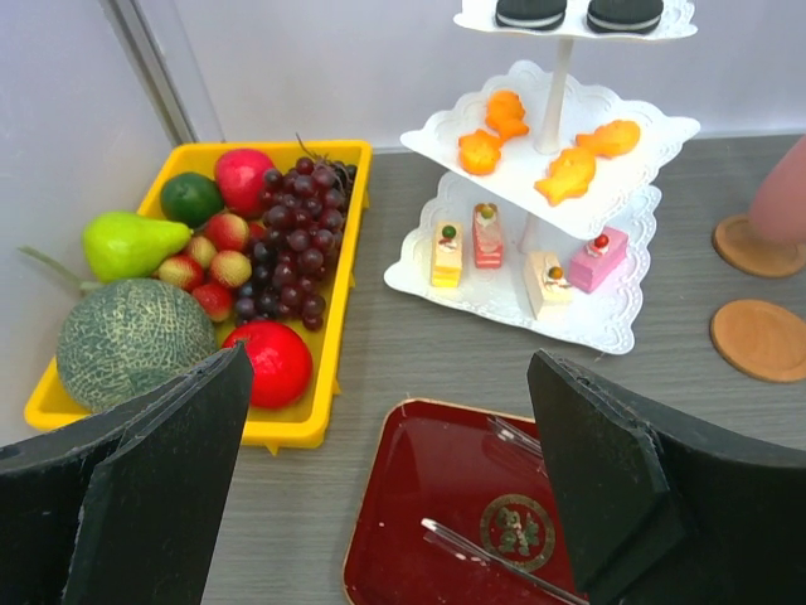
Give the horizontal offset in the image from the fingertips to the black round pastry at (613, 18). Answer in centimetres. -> right by 14
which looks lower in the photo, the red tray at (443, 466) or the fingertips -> the red tray at (443, 466)
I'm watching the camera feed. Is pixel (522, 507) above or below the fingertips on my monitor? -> below
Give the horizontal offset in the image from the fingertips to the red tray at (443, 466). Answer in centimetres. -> right by 4
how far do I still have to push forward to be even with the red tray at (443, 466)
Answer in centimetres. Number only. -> 8
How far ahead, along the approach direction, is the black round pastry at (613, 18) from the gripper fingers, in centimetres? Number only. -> 25
